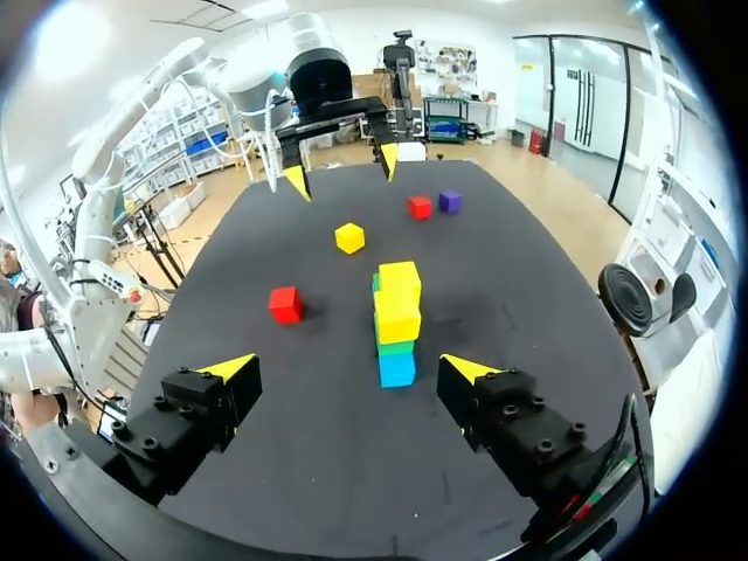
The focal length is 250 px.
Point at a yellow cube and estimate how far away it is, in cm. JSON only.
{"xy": [348, 236], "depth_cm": 35.3}
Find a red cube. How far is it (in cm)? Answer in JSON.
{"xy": [286, 306], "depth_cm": 26.6}
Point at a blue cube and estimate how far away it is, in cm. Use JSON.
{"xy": [395, 367], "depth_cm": 20.1}
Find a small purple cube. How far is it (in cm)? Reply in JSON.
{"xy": [450, 199], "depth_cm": 40.8}
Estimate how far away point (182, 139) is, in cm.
325.2
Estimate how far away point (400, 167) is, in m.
0.608
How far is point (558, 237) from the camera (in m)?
1.518
